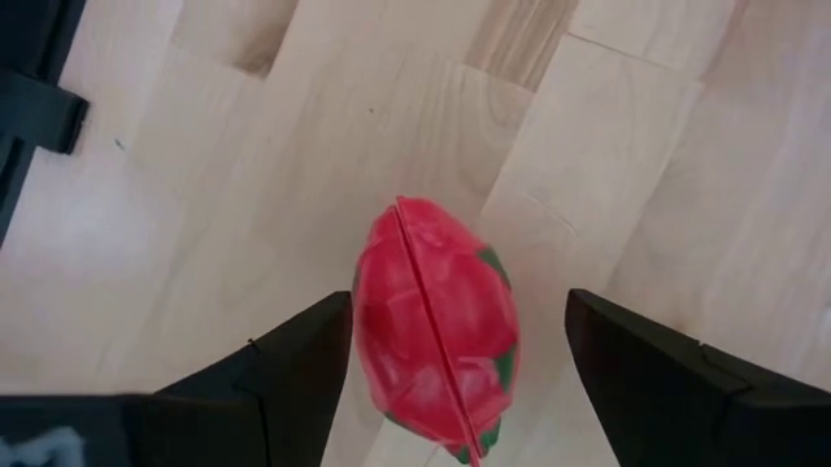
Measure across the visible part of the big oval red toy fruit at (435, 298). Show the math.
True size: about 6.3 cm
Edges: (435, 205), (435, 440)
Size in pixels = 440 - 205 = 235 px
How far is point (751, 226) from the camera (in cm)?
13.0
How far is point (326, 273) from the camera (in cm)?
15.9
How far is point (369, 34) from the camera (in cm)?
15.3
